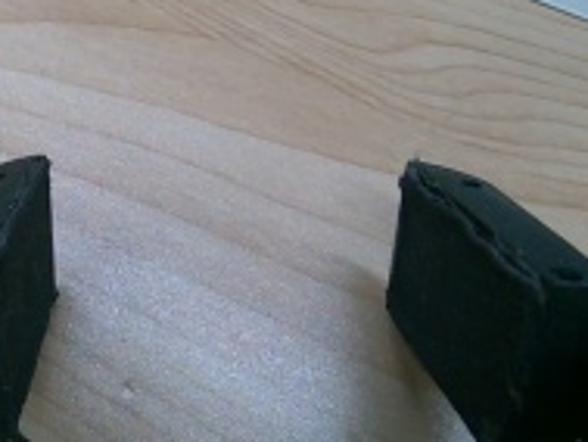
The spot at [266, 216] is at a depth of 4.6 in.
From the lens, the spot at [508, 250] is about 3.0 in away.
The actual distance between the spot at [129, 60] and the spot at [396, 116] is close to 2.1 in.
